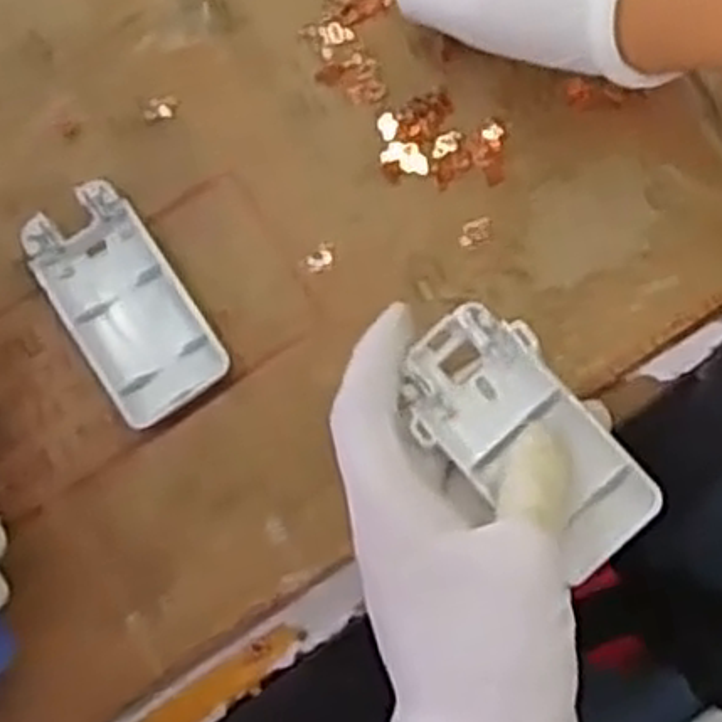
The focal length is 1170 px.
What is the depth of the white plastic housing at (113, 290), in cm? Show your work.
Edge pixels: (74, 189), (208, 393)
Actual span ≈ 9.8 cm
Apparent span = √((208 − 74)² + (393 − 189)²) = 244 px
Depth = focal length × actual span / apparent span = 1170 × 9.8 / 244 = 47.0 cm
